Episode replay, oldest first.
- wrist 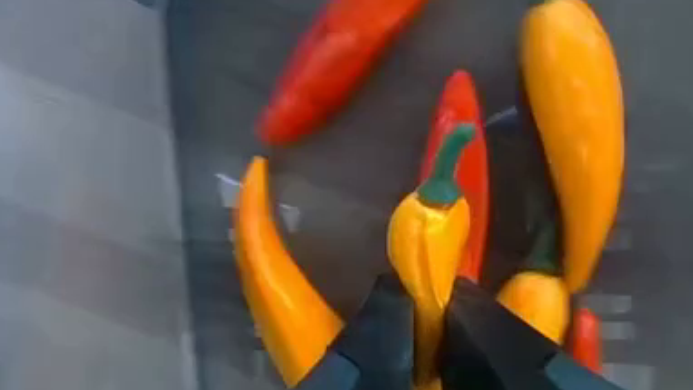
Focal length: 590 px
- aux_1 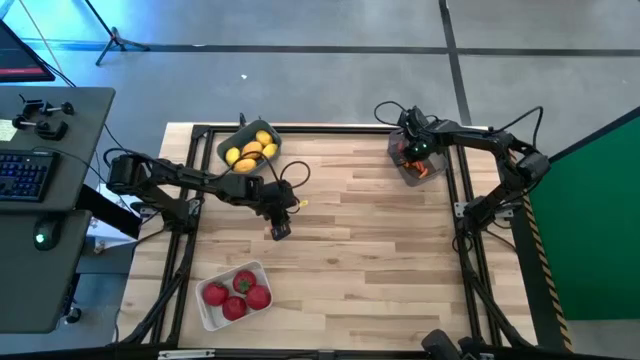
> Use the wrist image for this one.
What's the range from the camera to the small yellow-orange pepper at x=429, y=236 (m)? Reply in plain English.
The small yellow-orange pepper at x=429, y=236 sits about 0.104 metres away.
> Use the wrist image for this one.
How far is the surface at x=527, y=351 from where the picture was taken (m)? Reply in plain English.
The depth is 0.073 metres.
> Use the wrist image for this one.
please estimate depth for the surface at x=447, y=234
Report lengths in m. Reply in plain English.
That's 0.105 metres.
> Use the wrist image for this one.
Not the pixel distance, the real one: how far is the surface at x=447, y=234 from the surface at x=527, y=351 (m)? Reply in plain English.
My estimate is 0.035 metres.
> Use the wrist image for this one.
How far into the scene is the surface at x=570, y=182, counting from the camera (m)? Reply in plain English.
It's 0.110 metres away.
